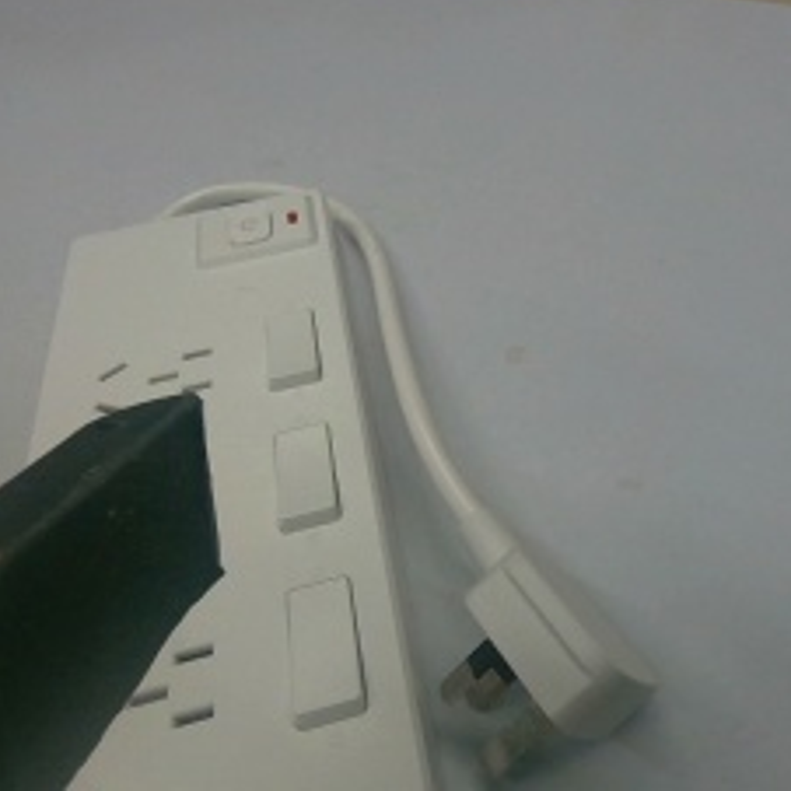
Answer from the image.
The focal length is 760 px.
Which direction word would mislead someone about where the power strip @ 204,302 is relative to the switch @ 327,694, left or right?
Options: right | left
Answer:
right
Reading this photo right to left, which comes first, the power strip @ 204,302 or the switch @ 327,694?
Options: the switch | the power strip
Answer:
the switch
Reading the image line by line, starting at the top like a page of text, which of the switch @ 327,694 or the power strip @ 204,302 comes earlier?
Options: the switch | the power strip
Answer:
the power strip
With two side-by-side cameras at this spot, which would have the smaller pixel offset between views: the power strip @ 204,302 or the switch @ 327,694?
Options: the switch | the power strip
Answer:
the power strip
